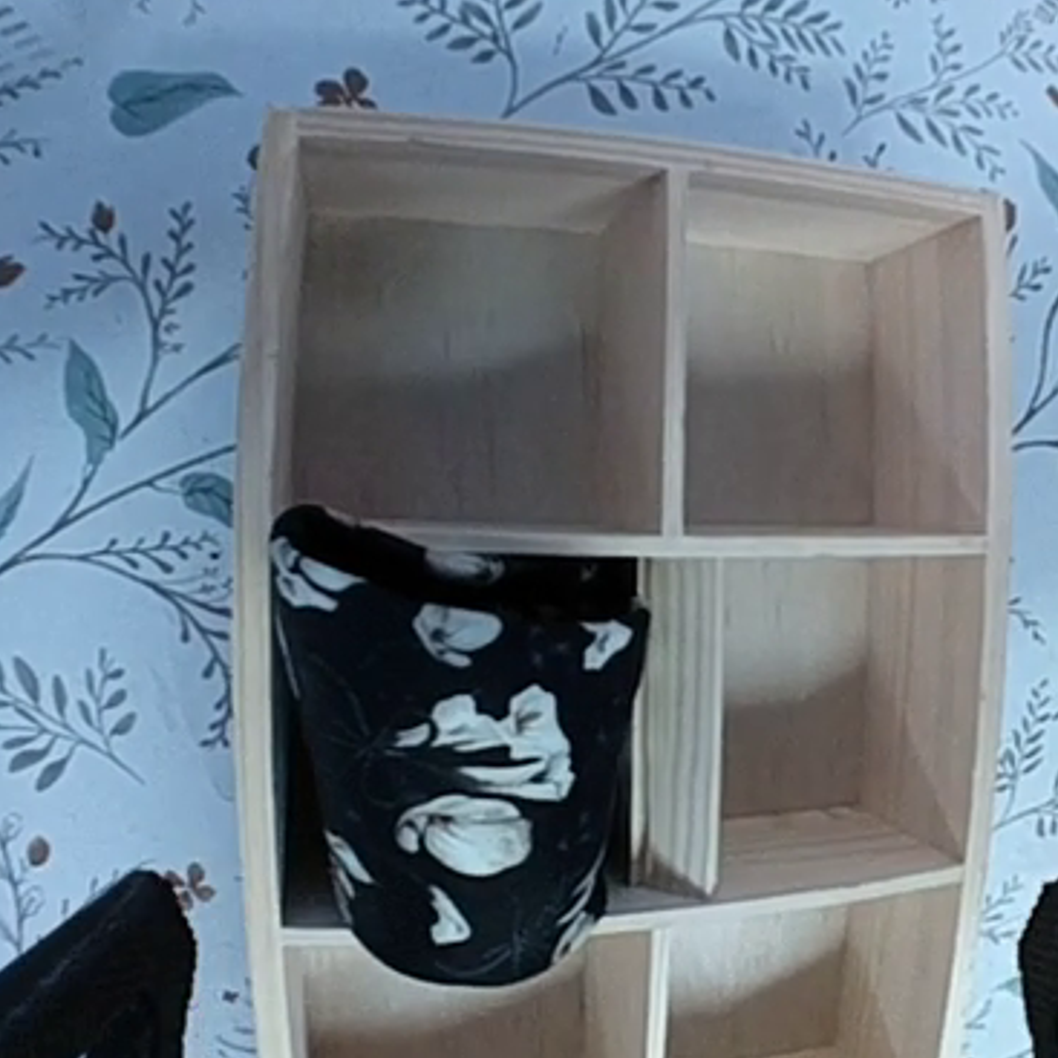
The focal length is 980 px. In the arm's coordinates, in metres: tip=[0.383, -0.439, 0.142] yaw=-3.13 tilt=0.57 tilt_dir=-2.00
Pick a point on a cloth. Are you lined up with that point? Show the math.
Cloth: pixel (462, 681)
Spot straight below the gripper: (518, 803)
Offset right in the image ≈ -0.009 m
Offset up in the image ≈ 0.020 m
Image right, in the arm's axes = (cos(yaw), sin(yaw)) = (cos(-3.13), sin(-3.13)) = (-1.000, -0.012)
Image up, in the arm's axes = (-sin(yaw), cos(yaw)) = (0.012, -1.000)
Move = offset right × image right + offset up × image up = -0.009 × (-1.000, -0.012) + 0.020 × (0.012, -1.000) = (0.009, -0.020) m
Goal = tip + move = (0.383, -0.439) + (0.009, -0.020) = (0.392, -0.459) m
Length of the move = √(0.009² + (-0.020)²) = 0.022 m
Lined up (within 0.02 m)? 0.022 ≥ 0.02, so no
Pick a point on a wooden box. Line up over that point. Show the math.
Wooden box: pixel (719, 370)
Spot straight below the gripper: (518, 803)
Offset right in the image ≈ 0.066 m
Offset up in the image ≈ 0.080 m
Image right, in the arm's axes = (cos(yaw), sin(yaw)) = (cos(-3.13), sin(-3.13)) = (-1.000, -0.012)
Image up, in the arm's axes = (-sin(yaw), cos(yaw)) = (0.012, -1.000)
Move = offset right × image right + offset up × image up = 0.066 × (-1.000, -0.012) + 0.080 × (0.012, -1.000) = (-0.065, -0.081) m
Goal = tip + move = (0.383, -0.439) + (-0.065, -0.081) = (0.318, -0.520) m
Length of the move = √((-0.065)² + (-0.081)²) = 0.104 m
Already lined up (within 0.02 m)? 0.104 ≥ 0.02, so no
